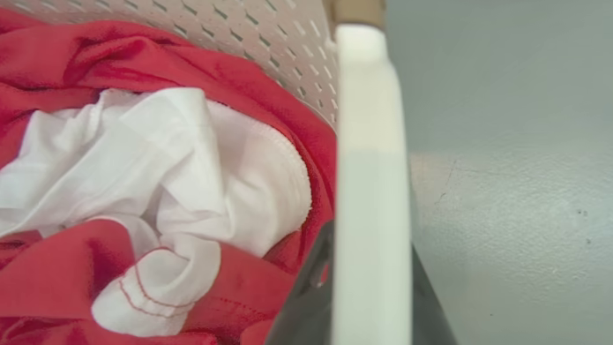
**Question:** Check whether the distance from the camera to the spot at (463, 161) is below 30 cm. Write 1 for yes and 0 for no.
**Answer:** 1

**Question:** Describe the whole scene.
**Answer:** Crumpled red and white fabric fills the left side of the view, inside a light-coloured basket with a perforated wall. A blurry white upright bar with a tan part at its top crosses the view, with dark parts on either side near the bottom. The right side is a smooth grey-green surface with a few faint marks.

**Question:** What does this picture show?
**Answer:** It shows a close view of red and white fabric in a pale perforated basket, with a blurry white bar in the foreground and a plain grey surface to the right.

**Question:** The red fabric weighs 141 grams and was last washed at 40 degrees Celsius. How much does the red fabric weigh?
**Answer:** 141 grams

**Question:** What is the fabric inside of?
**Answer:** The fabric is in a pale basket with small holes in its side.

